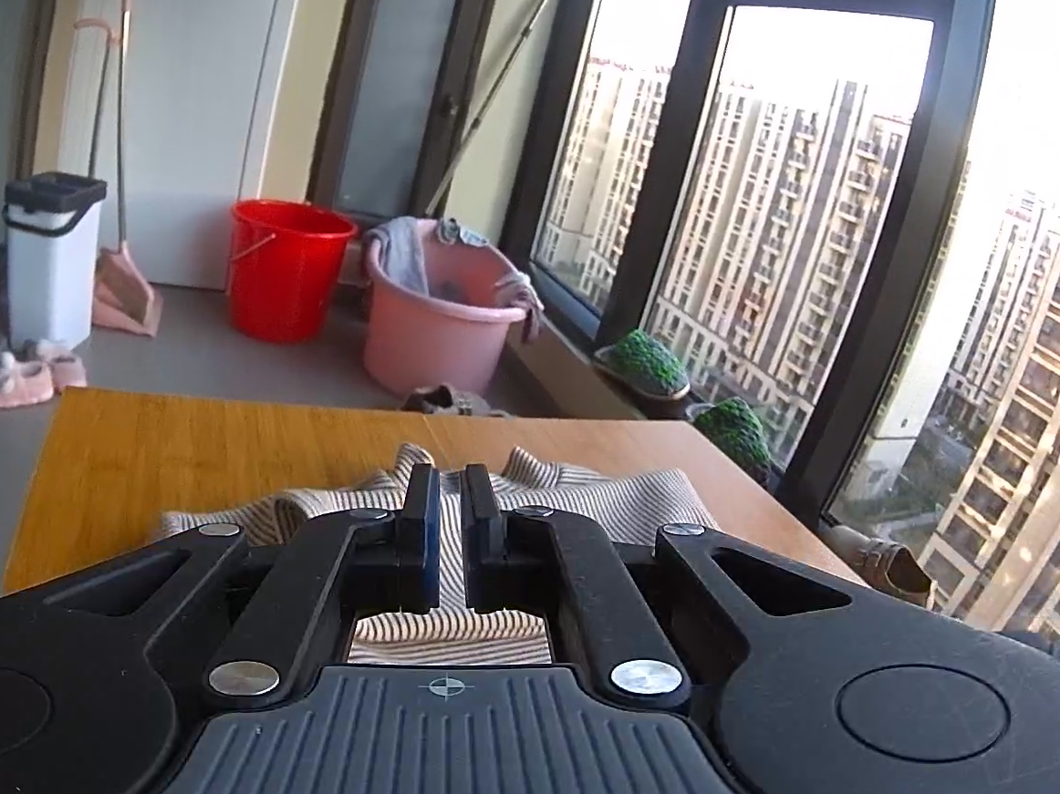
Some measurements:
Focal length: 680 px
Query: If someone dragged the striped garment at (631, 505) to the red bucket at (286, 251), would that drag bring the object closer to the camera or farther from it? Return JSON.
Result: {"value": "farther"}
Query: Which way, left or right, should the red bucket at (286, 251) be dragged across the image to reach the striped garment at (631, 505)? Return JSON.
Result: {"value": "right"}
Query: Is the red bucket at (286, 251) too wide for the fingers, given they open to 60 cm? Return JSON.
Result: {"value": false}
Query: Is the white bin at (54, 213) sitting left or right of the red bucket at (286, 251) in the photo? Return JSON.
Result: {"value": "left"}
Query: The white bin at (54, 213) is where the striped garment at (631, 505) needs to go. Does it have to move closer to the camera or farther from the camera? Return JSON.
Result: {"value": "farther"}
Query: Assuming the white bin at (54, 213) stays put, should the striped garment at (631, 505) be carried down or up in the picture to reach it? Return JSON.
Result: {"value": "up"}
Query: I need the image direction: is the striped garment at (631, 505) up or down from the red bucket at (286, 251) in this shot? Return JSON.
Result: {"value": "down"}
